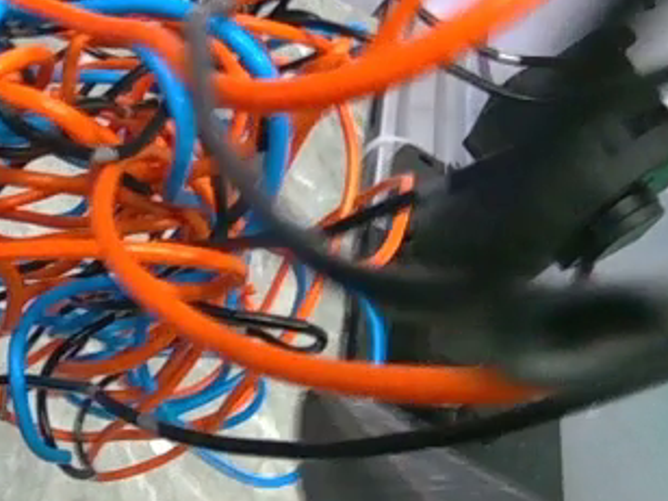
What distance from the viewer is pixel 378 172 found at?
0.579m

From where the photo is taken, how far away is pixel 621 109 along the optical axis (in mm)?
435

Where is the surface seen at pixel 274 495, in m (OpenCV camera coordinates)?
(-0.025, 0.101, 0.388)

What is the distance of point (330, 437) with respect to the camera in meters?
0.113

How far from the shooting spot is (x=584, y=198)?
0.434 meters

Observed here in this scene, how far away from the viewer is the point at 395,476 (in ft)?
0.328

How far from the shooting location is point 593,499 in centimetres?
49.9

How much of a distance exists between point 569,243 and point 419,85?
0.253 m

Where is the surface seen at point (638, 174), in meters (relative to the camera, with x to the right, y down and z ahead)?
(0.125, -0.032, 0.428)

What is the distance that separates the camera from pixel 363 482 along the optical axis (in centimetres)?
9.6

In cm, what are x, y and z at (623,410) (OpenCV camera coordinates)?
(15.9, 9.1, 56.6)

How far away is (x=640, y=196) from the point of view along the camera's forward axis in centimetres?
44.2

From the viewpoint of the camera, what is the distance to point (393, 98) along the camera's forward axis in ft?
2.101
